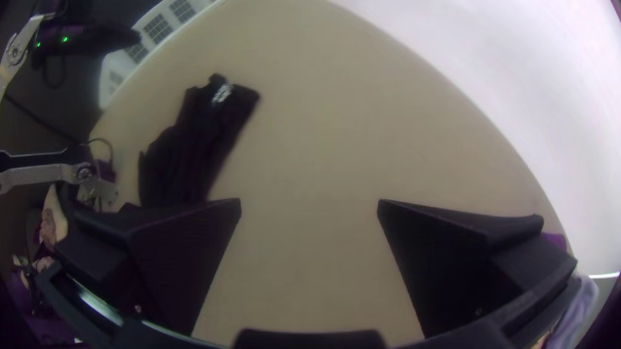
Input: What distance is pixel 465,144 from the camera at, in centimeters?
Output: 29.7
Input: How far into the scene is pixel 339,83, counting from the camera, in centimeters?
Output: 36.0
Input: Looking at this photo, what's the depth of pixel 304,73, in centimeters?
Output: 37.6
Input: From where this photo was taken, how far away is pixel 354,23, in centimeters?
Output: 40.5
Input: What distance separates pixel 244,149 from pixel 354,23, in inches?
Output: 13.2
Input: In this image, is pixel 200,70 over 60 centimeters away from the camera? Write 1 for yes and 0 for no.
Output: 0
